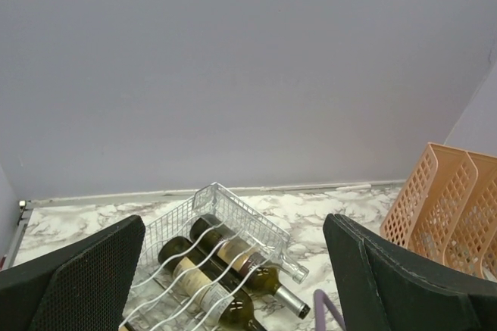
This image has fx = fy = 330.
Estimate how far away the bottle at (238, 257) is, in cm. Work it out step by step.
True span: about 29.4 cm
Edge pixels: (195, 221), (306, 315)
Span in pixels = sqrt((306 - 195)^2 + (315 - 221)^2) = 145 px
Depth = focal length * true span / span in pixels = 330 * 29.4 / 145 = 66.9 cm
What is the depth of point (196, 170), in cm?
86.0
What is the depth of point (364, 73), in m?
0.778
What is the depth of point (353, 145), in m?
0.922
